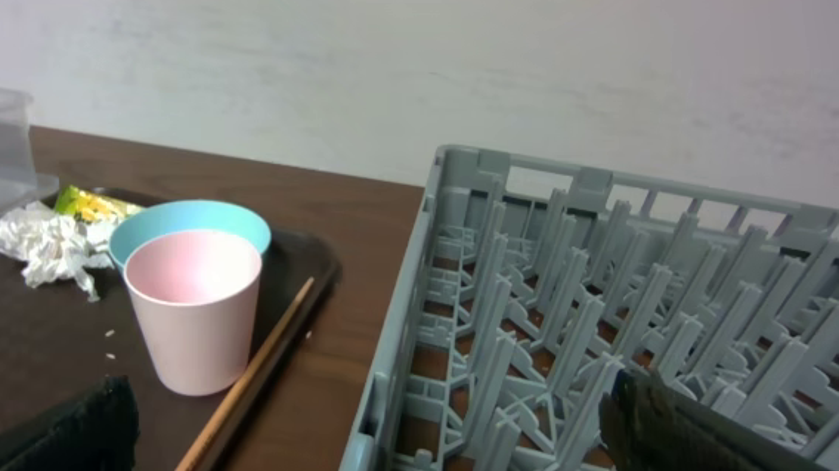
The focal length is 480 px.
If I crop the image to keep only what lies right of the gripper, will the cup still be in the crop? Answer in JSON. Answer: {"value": "no"}
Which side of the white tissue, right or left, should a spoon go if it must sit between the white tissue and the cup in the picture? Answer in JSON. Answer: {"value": "right"}
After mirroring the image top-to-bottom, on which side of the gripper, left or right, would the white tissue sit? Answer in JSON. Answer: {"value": "left"}
